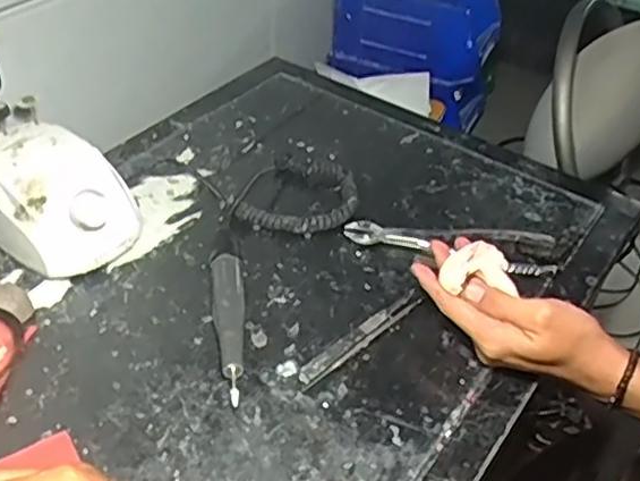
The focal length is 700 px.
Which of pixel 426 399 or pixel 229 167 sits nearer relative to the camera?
pixel 426 399

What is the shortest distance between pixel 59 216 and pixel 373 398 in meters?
0.29

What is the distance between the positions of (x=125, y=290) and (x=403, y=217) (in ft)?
0.89

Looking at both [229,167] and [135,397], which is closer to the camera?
[135,397]

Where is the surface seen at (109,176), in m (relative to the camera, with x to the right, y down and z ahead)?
(-0.183, -0.056, 0.613)

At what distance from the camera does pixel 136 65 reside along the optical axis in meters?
0.79

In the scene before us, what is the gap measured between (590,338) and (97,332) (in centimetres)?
37.4

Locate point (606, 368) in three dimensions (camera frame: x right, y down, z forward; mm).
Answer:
(203, 90, 500)

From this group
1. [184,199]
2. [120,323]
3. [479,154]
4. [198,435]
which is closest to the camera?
[198,435]

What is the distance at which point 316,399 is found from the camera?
20.76 inches

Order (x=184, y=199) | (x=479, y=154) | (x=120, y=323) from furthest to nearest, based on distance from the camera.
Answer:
(x=479, y=154)
(x=184, y=199)
(x=120, y=323)

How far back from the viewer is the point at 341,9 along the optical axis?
976mm

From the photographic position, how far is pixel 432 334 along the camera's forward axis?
22.83 inches

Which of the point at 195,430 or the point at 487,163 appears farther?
the point at 487,163

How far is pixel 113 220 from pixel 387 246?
0.25 meters

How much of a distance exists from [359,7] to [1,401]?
682 millimetres

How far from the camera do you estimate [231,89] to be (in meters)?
0.85

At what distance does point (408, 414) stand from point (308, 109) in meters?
0.42

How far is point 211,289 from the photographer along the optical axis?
1.933 feet

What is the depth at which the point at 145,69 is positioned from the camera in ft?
2.64

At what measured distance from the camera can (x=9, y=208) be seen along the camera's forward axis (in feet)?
1.91

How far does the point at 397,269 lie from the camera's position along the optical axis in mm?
631

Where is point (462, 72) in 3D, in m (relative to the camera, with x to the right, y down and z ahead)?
(0.190, -0.224, 0.940)
